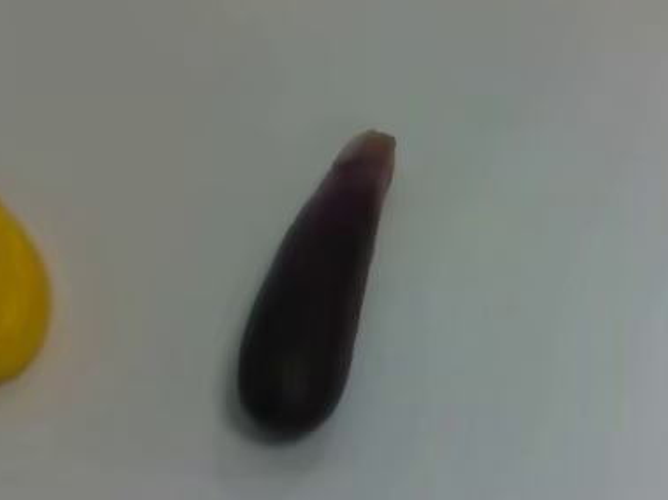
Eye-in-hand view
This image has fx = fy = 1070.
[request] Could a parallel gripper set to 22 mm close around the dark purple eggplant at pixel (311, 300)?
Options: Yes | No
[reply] No
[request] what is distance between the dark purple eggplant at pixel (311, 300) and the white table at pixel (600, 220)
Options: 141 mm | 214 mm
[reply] 141 mm
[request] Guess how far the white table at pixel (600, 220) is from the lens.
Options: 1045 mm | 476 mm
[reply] 476 mm
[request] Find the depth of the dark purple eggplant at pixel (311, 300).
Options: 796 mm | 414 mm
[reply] 414 mm
